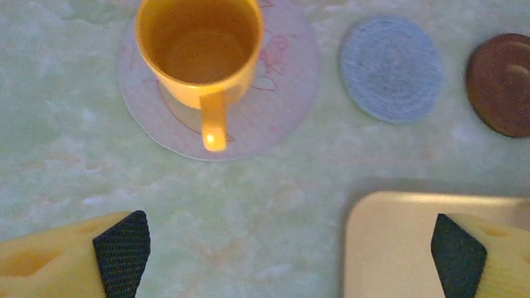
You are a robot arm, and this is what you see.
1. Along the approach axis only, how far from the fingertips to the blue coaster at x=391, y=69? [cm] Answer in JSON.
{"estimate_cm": 24.4}
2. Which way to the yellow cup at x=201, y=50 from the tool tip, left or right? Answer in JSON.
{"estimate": "left"}
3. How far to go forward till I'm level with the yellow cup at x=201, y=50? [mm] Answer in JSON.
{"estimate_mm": 226}
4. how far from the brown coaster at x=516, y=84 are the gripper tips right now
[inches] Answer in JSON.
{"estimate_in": 14.0}
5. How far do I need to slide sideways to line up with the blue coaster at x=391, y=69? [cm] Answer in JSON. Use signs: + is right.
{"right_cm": 9.8}
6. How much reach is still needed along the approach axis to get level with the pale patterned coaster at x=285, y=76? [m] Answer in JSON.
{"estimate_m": 0.226}
